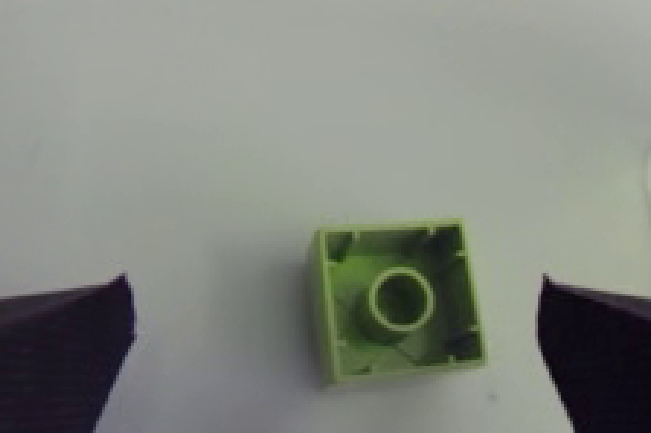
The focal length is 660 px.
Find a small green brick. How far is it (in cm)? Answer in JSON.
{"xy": [390, 268], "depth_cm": 12.7}
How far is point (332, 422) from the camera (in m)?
0.13
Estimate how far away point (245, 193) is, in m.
0.15
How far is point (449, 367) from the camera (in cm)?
12.1
